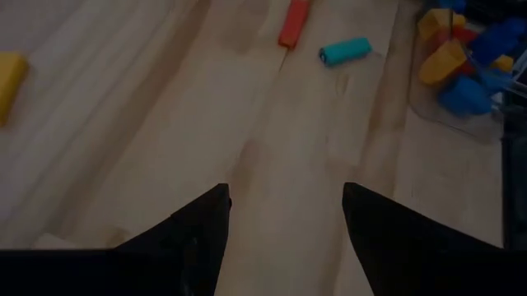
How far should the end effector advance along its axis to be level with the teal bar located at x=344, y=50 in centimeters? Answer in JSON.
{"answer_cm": 29.2}
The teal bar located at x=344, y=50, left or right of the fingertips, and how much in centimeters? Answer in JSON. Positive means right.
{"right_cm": 9.7}
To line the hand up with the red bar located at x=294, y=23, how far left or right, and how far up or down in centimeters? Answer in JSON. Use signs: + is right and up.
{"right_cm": 2.9, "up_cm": 9.6}
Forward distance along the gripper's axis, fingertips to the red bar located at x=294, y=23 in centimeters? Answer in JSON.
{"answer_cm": 31.0}
